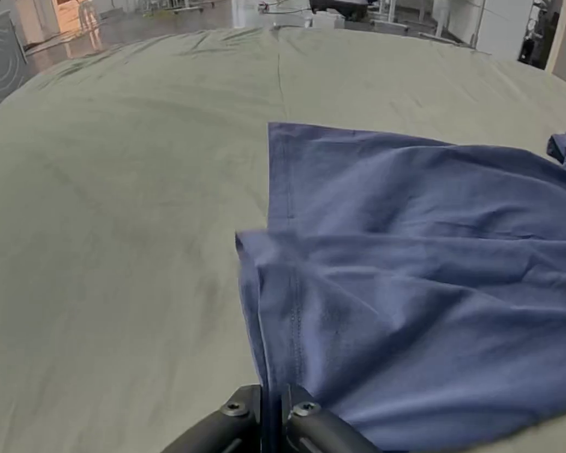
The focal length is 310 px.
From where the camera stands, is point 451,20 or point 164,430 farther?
point 451,20

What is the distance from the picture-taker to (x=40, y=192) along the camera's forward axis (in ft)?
1.008

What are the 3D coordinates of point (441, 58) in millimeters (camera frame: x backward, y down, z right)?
(-684, -449, 417)

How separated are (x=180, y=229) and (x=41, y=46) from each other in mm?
7163

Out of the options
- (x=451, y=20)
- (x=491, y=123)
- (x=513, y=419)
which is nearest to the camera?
(x=513, y=419)

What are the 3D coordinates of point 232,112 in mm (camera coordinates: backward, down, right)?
(-411, -160, -69)

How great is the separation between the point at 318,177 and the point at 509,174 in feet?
0.724

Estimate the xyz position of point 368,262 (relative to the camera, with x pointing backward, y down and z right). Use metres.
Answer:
(-0.206, 0.024, 0.058)

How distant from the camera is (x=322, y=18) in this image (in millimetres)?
2690

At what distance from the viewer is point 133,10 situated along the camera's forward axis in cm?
481.7

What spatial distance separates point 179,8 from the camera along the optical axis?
4398mm

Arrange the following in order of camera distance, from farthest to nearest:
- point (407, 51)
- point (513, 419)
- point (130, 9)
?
point (130, 9)
point (407, 51)
point (513, 419)

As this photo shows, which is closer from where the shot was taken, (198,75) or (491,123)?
(491,123)

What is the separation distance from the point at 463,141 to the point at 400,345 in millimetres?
339

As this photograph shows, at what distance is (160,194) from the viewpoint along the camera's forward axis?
292 mm

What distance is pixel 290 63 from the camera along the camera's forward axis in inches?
22.15

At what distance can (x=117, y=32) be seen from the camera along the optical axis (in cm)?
378.9

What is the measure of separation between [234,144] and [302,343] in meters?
0.257

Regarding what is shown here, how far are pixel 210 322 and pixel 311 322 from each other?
73 mm

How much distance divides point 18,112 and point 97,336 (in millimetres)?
724

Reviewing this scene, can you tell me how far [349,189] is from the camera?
10.50 inches

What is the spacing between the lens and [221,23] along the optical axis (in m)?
3.355

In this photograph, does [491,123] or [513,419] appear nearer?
[513,419]
